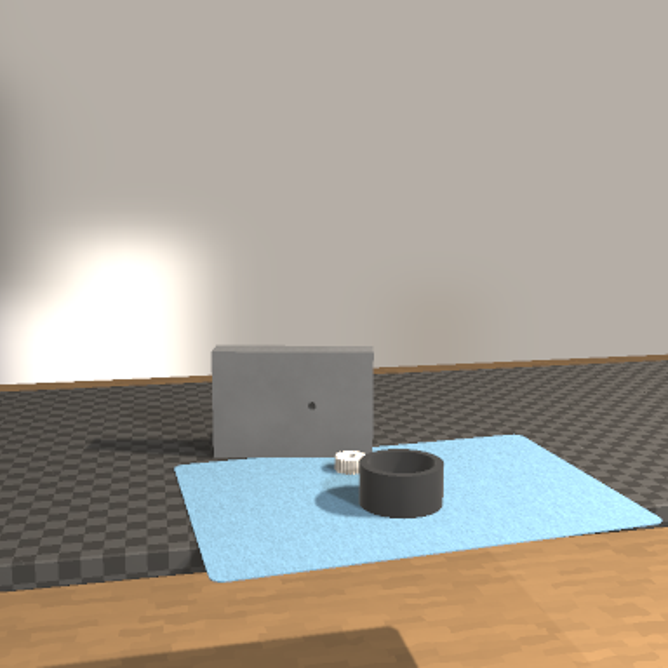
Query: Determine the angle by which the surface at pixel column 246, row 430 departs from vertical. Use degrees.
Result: 0
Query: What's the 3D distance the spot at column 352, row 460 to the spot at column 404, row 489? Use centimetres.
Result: 15
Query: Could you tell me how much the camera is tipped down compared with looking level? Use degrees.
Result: 10
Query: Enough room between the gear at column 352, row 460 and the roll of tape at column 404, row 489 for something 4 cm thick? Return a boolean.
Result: true
